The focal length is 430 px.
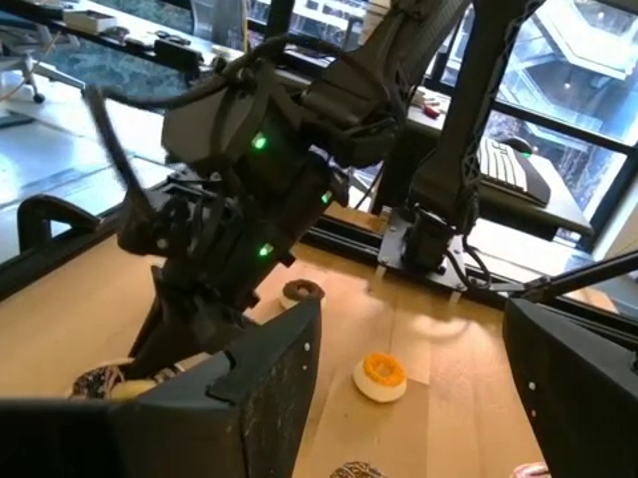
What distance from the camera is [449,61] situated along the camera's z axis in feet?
7.704

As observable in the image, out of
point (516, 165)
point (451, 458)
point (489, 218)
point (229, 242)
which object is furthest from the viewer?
point (516, 165)

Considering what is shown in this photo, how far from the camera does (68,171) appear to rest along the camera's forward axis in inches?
97.96

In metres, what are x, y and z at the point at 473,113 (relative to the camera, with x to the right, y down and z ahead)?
(0.174, -0.141, 0.468)

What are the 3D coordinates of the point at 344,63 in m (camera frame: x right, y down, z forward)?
(0.020, -0.131, 0.322)

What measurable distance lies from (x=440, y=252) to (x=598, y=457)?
1.712 feet

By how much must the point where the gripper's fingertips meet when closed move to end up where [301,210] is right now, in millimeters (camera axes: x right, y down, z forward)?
(-34, -40, 194)

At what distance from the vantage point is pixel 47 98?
3.386m

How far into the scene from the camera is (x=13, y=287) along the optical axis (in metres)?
0.399

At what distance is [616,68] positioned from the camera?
2.658m

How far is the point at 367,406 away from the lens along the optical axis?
14.77 inches

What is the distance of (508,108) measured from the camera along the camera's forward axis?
2.968 m

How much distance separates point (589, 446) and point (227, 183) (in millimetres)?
245

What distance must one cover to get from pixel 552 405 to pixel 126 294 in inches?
16.64

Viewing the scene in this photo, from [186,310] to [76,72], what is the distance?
3921 mm

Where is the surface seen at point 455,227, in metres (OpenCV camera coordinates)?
(0.178, -0.015, 0.547)

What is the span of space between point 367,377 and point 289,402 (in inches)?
13.09

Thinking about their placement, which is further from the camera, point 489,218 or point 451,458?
point 489,218

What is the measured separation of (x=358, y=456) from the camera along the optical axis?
33.0cm

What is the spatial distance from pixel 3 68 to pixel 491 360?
152.33 inches

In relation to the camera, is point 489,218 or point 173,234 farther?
point 489,218

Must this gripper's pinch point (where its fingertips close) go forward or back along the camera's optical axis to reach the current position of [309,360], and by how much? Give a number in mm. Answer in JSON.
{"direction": "back", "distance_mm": 19}

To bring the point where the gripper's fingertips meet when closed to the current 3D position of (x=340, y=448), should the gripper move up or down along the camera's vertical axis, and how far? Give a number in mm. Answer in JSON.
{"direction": "down", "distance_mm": 143}

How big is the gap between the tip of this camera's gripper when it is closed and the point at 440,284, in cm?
47.9

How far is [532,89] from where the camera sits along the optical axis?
287.5 cm

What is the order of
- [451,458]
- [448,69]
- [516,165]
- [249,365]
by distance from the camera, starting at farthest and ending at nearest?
1. [448,69]
2. [516,165]
3. [451,458]
4. [249,365]

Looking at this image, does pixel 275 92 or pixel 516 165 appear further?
pixel 516 165
